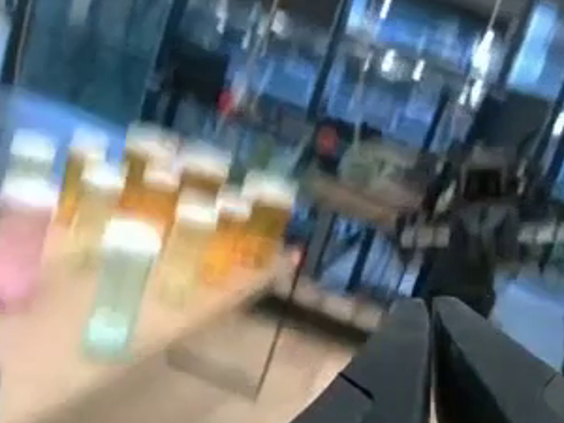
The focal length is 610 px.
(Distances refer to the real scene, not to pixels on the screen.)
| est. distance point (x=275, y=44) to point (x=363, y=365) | 3995 mm. |
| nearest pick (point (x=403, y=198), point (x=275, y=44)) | Point (x=403, y=198). |
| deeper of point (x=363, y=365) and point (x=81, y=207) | Point (x=81, y=207). |
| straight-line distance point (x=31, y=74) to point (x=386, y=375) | 4745 mm. |
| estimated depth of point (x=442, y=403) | 88 mm. |
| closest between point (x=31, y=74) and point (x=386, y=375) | Point (x=386, y=375). |
